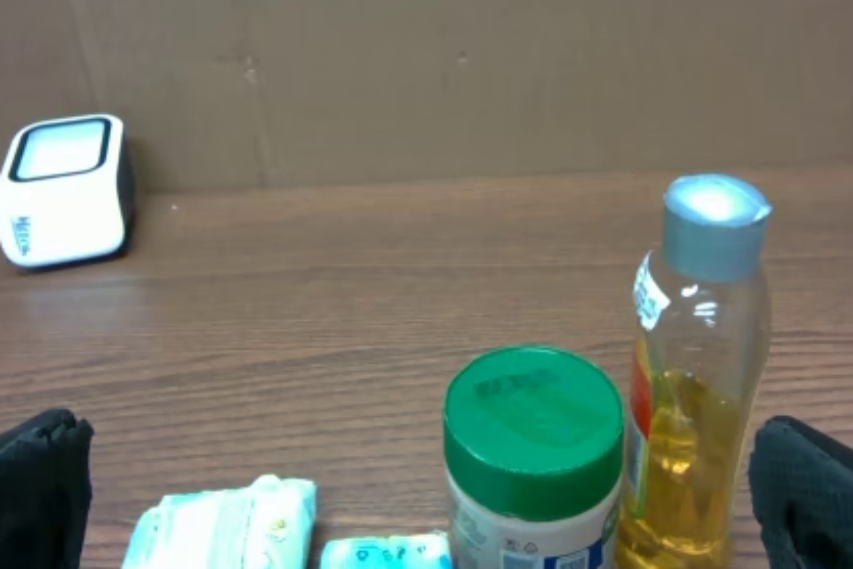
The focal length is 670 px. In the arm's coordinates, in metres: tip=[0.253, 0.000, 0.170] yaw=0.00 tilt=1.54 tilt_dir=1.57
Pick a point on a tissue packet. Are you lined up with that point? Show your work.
Tissue packet: at (215, 533)
Spot straight below the gripper: below the image
Gap right in the image ≈ -0.095 m
Gap up in the image ≈ 0.103 m
Image right, in the arm's axes = (cos(yaw), sin(yaw)) = (cos(0.00), sin(0.00)) = (1.000, 0.000)
Image up, in the arm's axes = (-sin(yaw), cos(yaw)) = (0.000, 1.000)
Move = gap right × image right + gap up × image up = -0.095 × (1.000, 0.000) + 0.103 × (0.000, 1.000) = (-0.095, 0.103) m
Goal = tip + move = (0.253, 0.000) + (-0.095, 0.103) = (0.158, 0.103) m
Distance to move = √((-0.095)² + 0.103²) = 0.140 m
Lined up (within 0.02 m)? 0.140 ≥ 0.02, so no
